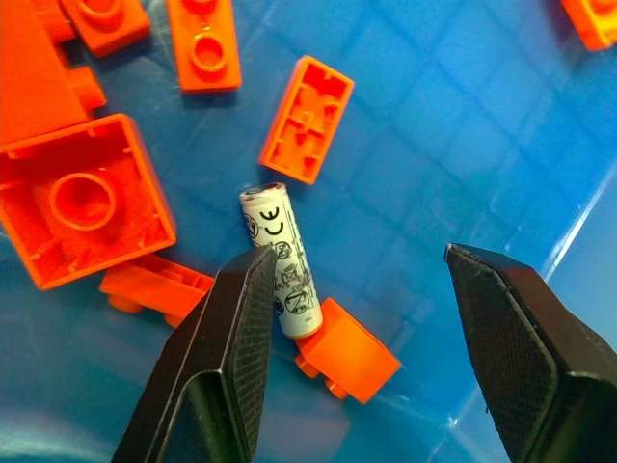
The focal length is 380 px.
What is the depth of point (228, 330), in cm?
6.7
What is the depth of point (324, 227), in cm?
13.4
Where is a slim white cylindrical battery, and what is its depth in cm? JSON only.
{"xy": [266, 206], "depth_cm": 11.4}
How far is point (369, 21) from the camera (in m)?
0.125
